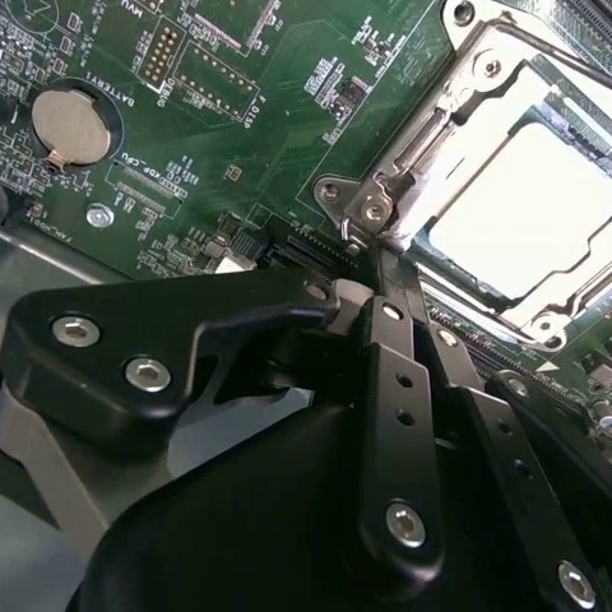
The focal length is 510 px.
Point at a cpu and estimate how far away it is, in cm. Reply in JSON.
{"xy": [533, 207], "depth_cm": 14.2}
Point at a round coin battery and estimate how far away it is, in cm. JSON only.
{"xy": [73, 124], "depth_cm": 13.2}
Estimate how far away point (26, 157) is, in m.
0.144
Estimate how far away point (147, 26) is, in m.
0.124
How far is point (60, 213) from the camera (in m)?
0.154
